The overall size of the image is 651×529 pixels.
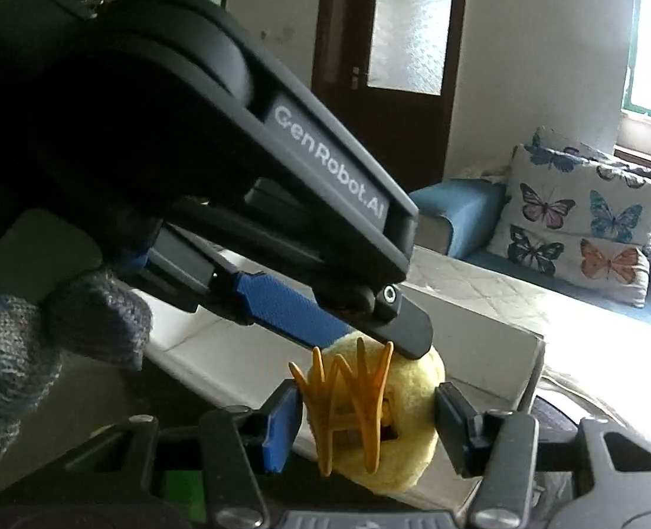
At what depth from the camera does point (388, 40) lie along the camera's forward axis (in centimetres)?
232.3

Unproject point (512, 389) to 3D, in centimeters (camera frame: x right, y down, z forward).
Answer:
(15.0, 10.2, 32.4)

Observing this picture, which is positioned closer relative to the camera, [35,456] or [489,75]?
[35,456]

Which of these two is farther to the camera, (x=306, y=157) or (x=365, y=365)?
(x=365, y=365)

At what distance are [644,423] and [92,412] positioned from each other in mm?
463

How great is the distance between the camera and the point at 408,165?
231.1cm

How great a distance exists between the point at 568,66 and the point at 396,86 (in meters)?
1.051

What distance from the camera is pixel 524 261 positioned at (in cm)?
141.0

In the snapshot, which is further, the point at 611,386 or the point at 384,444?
the point at 611,386

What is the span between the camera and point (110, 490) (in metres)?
0.059

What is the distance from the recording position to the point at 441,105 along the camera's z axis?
6.955 ft

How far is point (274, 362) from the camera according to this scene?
0.357 metres

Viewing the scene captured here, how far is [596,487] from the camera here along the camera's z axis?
0.055 m

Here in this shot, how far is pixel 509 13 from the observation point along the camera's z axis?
63.98 inches

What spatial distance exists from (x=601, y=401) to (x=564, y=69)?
1.757 m

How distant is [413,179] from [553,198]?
3.231 feet

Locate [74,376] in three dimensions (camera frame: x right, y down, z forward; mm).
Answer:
(-216, 91, 323)
